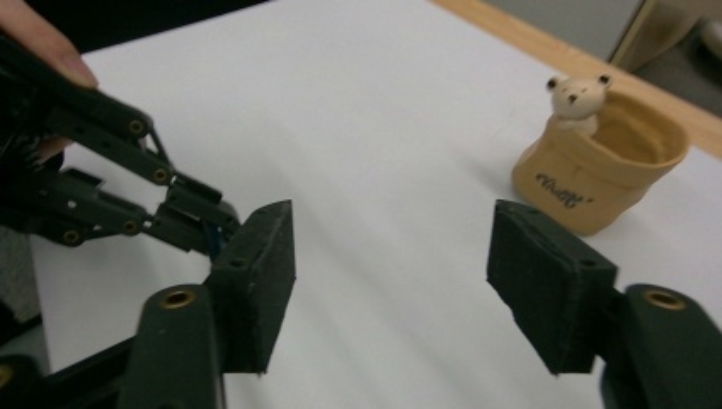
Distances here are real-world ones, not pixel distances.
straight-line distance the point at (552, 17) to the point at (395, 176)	143.7 cm
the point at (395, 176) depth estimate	30.8 cm
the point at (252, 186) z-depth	30.1 cm
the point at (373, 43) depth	43.8 cm
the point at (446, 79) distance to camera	39.2 cm
